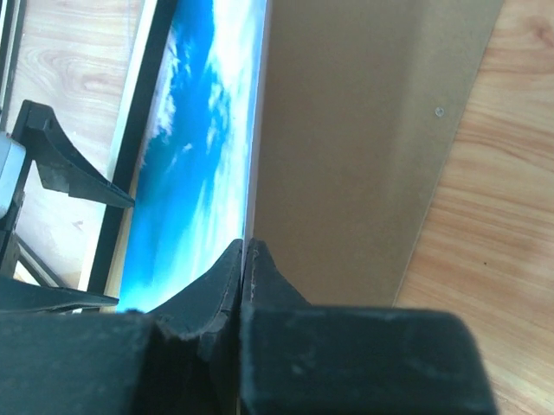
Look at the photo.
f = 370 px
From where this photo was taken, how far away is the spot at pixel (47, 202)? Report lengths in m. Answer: 0.449 m.
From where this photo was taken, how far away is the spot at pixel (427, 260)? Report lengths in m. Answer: 0.216 m.
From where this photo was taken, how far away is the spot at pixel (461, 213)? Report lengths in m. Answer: 0.206 m.
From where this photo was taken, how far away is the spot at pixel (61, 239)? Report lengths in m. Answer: 0.430 m.
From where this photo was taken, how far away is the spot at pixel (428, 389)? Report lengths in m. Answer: 0.030 m.
